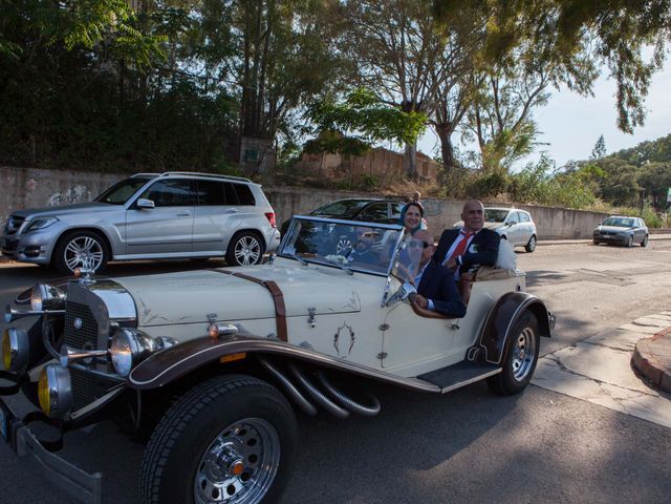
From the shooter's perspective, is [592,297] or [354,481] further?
[592,297]

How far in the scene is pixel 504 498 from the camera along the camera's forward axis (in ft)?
9.59

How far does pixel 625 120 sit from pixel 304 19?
389 inches

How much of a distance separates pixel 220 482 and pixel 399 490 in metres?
1.06

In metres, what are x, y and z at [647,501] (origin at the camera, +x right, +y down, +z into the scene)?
(1.83, 1.46, 3.00)

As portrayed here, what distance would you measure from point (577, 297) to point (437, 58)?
14638 mm

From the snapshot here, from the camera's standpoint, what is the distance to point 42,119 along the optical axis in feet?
39.4

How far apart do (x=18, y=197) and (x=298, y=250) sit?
10195 mm

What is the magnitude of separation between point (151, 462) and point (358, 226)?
7.52 feet

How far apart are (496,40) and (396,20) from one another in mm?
7636

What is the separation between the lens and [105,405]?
2436mm

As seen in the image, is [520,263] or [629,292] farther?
[520,263]

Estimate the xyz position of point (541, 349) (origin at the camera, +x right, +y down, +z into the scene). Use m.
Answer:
(2.44, 1.15, 6.05)

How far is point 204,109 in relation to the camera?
14.5 metres

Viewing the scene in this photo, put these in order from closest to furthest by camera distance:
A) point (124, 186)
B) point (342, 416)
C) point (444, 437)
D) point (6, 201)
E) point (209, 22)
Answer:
point (342, 416)
point (444, 437)
point (124, 186)
point (6, 201)
point (209, 22)

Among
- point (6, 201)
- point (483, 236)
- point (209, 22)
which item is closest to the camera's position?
point (483, 236)

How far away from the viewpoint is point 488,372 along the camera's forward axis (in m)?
4.05

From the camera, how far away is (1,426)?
254 cm

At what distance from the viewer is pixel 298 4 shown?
14953mm

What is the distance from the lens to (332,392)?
2.85m

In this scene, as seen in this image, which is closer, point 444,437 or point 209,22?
point 444,437

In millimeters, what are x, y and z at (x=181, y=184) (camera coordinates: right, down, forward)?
(-2826, -1244, 9391)

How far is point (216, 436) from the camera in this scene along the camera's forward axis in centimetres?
233
